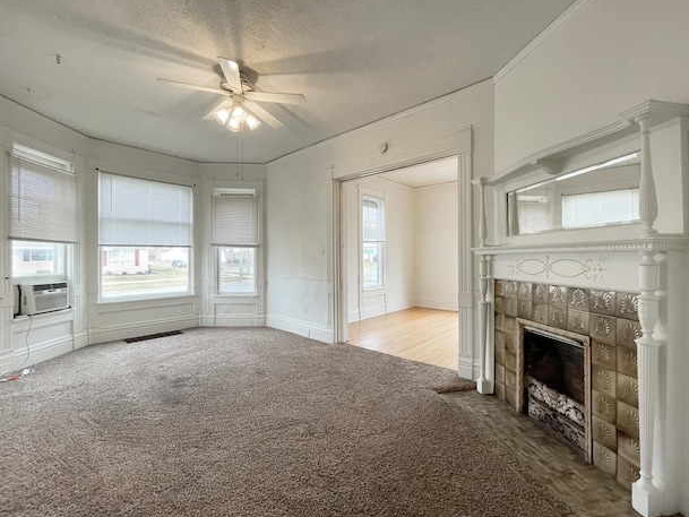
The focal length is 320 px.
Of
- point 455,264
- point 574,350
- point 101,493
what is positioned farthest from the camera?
point 455,264

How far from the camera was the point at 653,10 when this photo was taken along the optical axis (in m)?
1.62

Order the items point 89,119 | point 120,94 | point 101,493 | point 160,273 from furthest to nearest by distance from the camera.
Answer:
point 160,273 > point 89,119 > point 120,94 > point 101,493

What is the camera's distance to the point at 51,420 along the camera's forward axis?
2414 millimetres

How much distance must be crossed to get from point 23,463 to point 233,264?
3969 millimetres

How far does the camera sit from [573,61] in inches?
82.9

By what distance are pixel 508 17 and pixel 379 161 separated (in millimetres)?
1909

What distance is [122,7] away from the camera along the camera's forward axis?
2.07m

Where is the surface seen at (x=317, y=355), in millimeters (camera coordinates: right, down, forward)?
(-338, 1209, 3946)

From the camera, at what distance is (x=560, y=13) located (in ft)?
7.00

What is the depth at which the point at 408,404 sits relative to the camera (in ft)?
8.75

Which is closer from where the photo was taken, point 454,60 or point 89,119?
point 454,60

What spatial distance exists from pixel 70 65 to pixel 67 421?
9.57 ft

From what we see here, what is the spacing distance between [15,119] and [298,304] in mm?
3989

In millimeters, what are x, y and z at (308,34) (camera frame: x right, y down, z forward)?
(-269, -1667, 2341)

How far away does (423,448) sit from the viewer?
2061 mm

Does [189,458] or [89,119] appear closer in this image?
[189,458]

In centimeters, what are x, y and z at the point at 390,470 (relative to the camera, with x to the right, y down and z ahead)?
(27, 123, 185)

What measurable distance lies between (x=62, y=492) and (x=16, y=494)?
0.23m

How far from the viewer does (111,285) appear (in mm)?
4742

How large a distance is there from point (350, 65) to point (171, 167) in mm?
3859

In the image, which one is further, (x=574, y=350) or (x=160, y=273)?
(x=160, y=273)

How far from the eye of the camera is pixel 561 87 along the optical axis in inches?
86.9
